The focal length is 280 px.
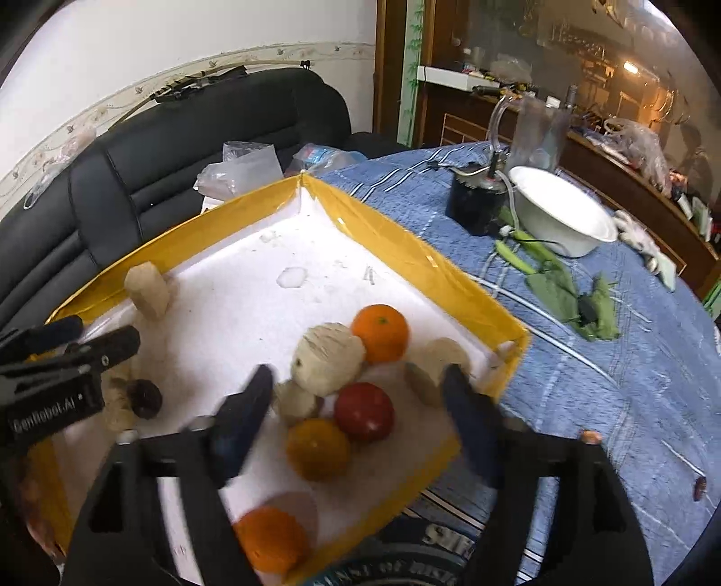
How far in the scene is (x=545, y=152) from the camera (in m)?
0.282

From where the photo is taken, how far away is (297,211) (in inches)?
10.01

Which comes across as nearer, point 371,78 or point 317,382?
point 317,382

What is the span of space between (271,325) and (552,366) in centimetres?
20.4

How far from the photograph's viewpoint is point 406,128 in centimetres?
112.8

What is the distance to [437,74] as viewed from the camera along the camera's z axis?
0.679 metres

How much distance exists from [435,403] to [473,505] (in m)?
0.067

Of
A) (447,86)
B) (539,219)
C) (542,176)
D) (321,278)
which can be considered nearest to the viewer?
(321,278)

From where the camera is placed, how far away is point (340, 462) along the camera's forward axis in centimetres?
11.1

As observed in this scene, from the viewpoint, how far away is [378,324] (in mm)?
154

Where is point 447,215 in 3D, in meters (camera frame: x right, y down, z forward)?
(0.093, -0.085, 0.267)

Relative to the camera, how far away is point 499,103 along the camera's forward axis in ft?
0.976

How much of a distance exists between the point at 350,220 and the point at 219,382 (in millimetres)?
156

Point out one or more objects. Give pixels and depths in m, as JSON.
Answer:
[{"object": "red fruit", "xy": [364, 413], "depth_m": 0.124}, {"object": "blue checked cloth", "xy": [586, 360], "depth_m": 0.145}, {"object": "round pale block", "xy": [326, 358], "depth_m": 0.130}, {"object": "yellow-orange fruit", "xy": [317, 448], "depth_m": 0.111}]

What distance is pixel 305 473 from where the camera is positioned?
0.109m

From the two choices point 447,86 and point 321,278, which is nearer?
point 321,278

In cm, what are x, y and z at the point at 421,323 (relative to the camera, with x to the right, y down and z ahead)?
(4.4, 1.7, 18.6)

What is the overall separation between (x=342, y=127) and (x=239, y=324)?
1071 millimetres
